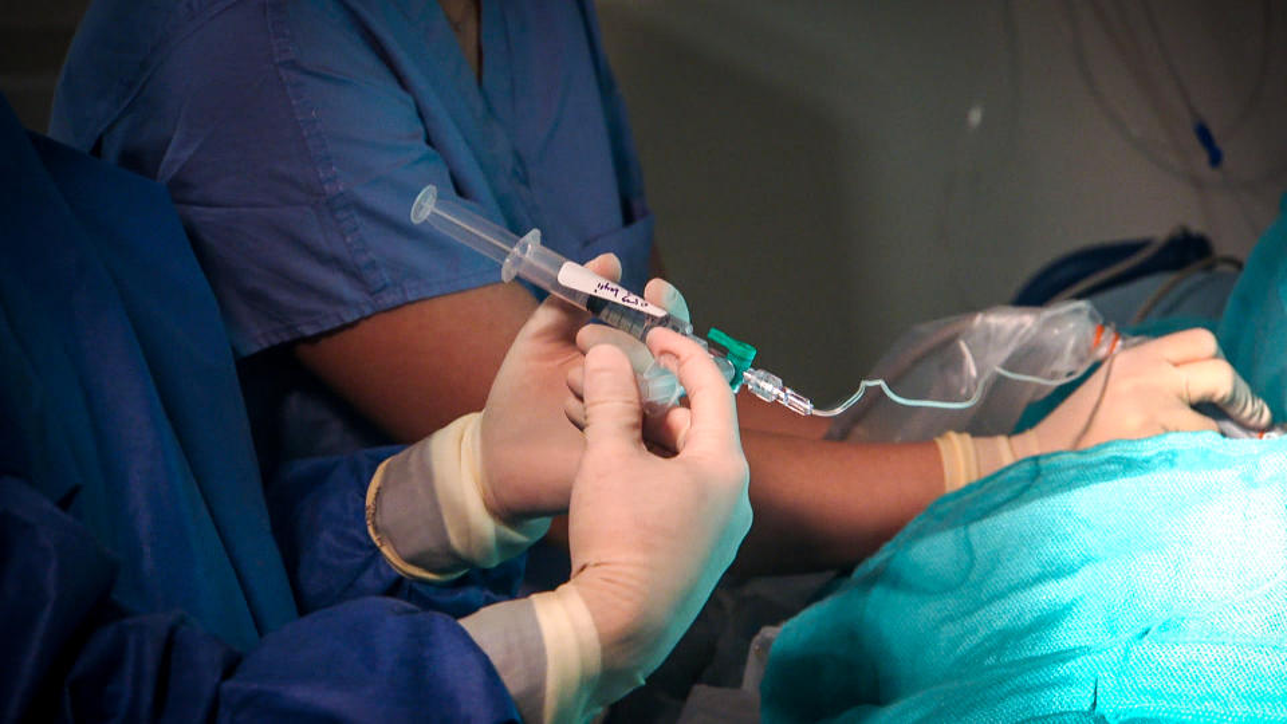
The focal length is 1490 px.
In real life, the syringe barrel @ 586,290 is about 10.3 centimetres long.
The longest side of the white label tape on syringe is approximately 5.9 centimetres.
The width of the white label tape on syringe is 1.0 centimetres.
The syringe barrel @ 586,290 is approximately 1.9 centimetres in width.
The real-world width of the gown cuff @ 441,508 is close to 8.3 centimetres.
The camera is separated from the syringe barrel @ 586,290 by 76.8 centimetres.
